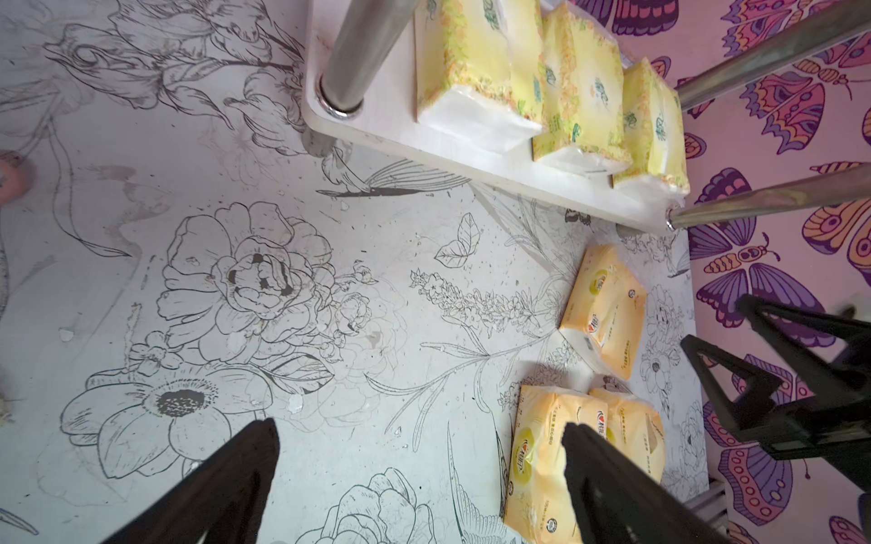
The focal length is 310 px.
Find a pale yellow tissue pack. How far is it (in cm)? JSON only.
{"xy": [476, 38], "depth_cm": 18.6}
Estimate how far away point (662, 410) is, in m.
0.472
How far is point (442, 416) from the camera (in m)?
0.273
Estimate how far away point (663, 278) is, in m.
0.524
